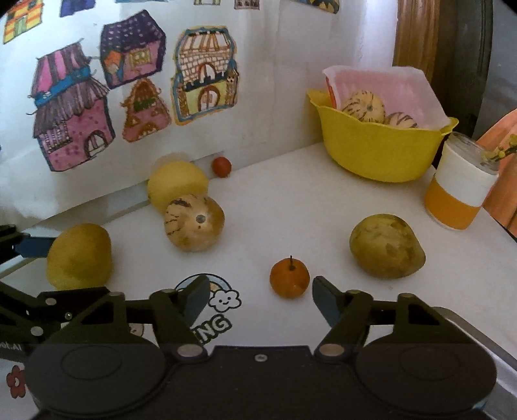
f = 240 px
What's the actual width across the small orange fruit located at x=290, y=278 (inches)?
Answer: 1.1in
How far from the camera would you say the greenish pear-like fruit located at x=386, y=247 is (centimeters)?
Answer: 16.0cm
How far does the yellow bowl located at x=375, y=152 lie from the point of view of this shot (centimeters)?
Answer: 24.9cm
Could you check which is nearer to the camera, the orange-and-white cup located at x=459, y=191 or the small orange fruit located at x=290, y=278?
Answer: The small orange fruit
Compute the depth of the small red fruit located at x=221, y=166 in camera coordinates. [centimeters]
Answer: 28.4cm
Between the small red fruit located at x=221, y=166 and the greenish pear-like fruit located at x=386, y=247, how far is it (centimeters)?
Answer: 20.5cm
